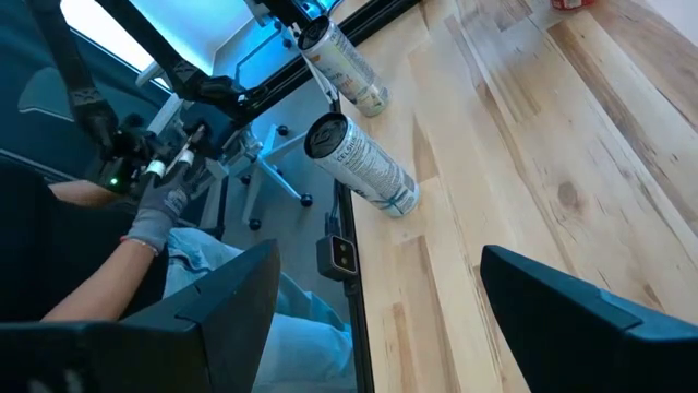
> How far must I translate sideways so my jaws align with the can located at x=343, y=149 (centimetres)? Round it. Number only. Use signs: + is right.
-2
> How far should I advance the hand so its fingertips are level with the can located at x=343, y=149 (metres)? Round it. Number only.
0.24
